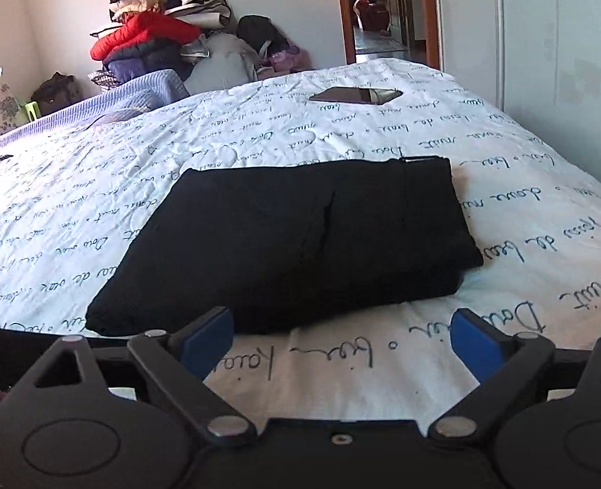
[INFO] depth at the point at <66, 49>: 94 in
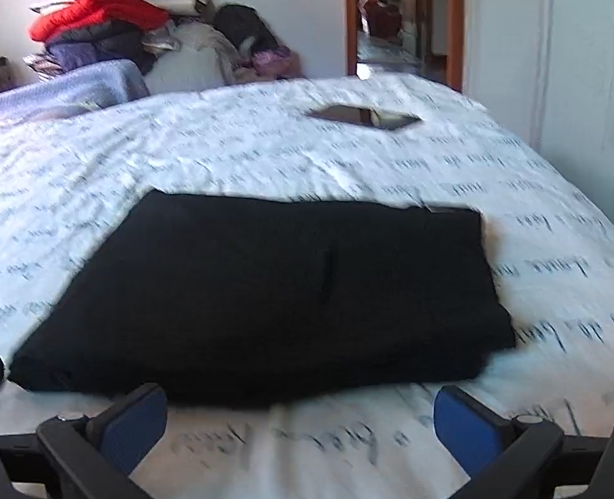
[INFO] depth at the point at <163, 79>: 83 in
